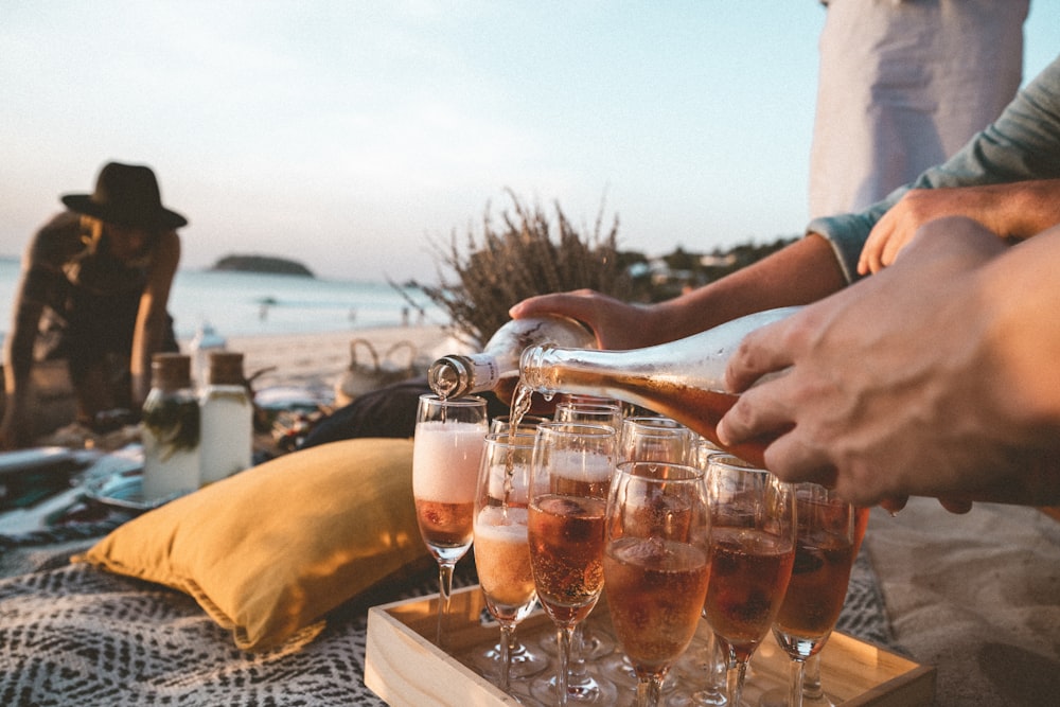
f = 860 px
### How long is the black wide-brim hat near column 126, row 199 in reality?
0.34 m

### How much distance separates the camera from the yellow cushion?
1.04 m

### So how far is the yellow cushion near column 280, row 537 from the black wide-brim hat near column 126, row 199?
1.58 m

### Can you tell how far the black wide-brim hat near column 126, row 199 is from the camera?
2.27 m

